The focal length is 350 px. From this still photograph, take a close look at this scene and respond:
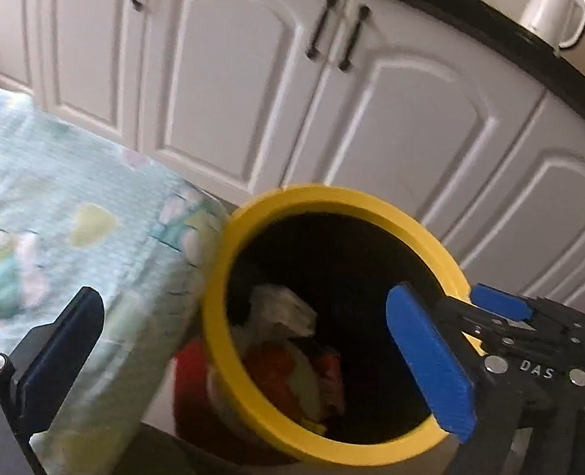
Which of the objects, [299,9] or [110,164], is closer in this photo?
[110,164]

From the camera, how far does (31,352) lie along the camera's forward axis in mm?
65

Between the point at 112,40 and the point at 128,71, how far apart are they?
0.089 m

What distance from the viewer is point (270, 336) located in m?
0.389

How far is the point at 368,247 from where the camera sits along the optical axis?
0.395 meters

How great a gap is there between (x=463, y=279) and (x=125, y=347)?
1.067 ft

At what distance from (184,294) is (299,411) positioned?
0.311 metres

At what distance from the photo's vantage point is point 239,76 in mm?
638

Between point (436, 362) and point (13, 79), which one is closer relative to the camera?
point (436, 362)

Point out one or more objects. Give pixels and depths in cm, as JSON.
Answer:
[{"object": "bed", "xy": [4, 199], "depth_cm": 17.4}]

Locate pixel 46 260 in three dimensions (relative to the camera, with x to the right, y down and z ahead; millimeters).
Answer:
(-141, 18, 165)

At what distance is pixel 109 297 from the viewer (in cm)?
16.7

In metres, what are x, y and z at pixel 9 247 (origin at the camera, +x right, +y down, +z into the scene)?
(-0.167, 0.012, 0.158)

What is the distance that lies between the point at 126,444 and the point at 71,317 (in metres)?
0.111

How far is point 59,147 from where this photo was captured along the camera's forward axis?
0.713 ft

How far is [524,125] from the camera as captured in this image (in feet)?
1.725

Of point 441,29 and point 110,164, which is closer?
point 110,164

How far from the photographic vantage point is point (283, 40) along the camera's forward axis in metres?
0.563
